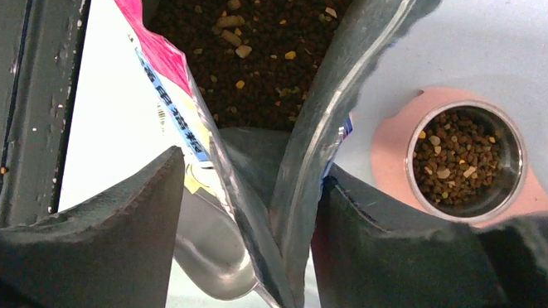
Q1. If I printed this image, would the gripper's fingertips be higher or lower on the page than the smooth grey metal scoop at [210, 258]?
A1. Higher.

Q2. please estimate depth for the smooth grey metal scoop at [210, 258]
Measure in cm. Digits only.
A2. 40.7

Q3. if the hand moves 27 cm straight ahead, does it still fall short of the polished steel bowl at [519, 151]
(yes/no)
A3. No.

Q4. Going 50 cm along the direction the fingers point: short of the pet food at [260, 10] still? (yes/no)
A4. No.

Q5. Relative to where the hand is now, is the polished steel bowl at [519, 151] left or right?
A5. right

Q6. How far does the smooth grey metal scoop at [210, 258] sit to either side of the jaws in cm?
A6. 3.5 left

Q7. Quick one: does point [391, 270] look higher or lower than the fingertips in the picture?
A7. Lower.

